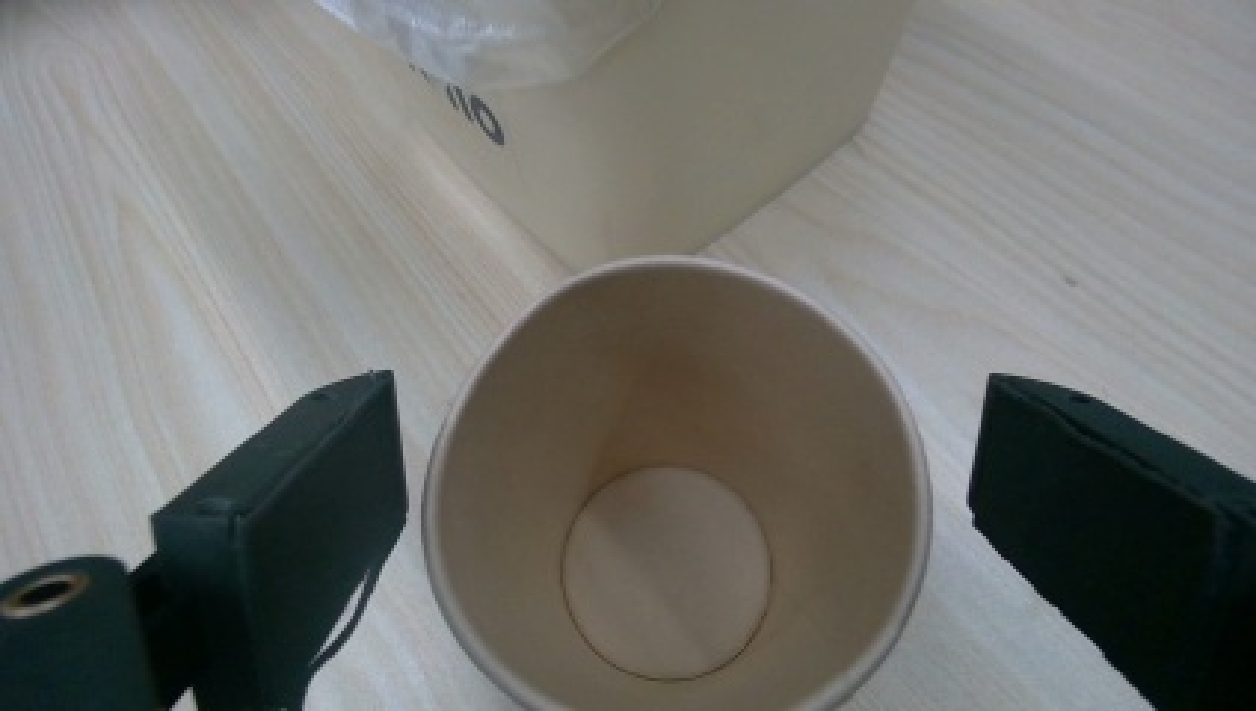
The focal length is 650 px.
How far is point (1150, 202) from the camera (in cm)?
21.8
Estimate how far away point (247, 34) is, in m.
0.283
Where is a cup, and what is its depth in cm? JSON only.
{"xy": [676, 484], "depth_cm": 17.2}
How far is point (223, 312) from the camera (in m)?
0.211
